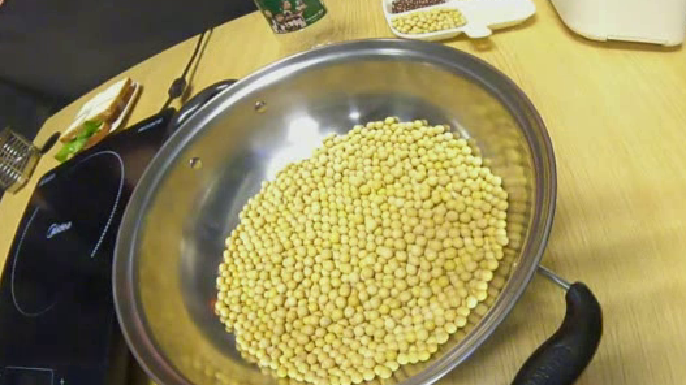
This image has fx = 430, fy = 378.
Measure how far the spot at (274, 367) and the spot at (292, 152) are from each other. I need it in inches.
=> about 6.9 in
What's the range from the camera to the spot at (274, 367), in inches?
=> about 8.3 in
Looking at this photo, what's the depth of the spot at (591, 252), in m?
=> about 0.205 m
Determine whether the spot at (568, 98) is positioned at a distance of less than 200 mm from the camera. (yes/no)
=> no
